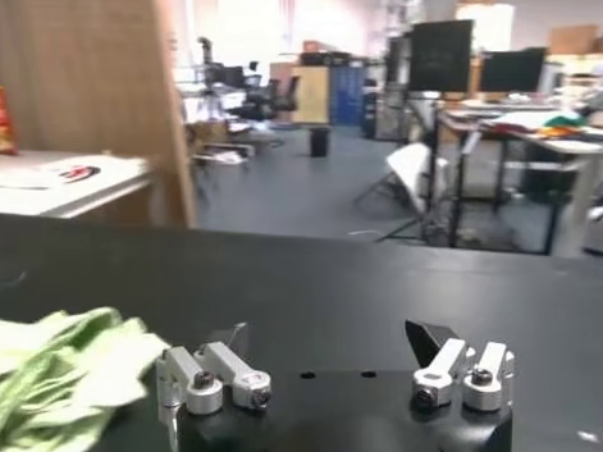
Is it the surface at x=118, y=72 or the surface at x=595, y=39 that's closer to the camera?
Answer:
surface at x=118, y=72
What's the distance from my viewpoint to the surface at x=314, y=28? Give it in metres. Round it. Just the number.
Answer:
6.8
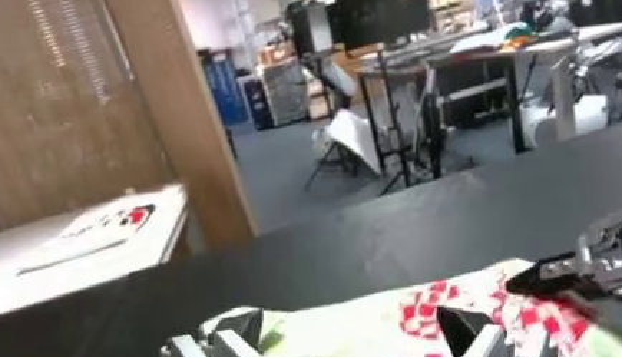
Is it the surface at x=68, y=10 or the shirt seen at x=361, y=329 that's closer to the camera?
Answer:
shirt seen at x=361, y=329
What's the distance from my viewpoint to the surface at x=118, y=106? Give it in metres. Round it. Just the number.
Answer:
1.4
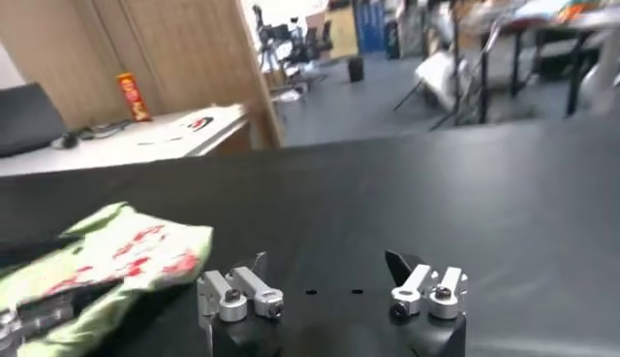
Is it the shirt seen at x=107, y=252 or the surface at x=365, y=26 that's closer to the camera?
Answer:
shirt seen at x=107, y=252
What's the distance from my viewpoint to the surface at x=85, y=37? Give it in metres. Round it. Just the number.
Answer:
1.7
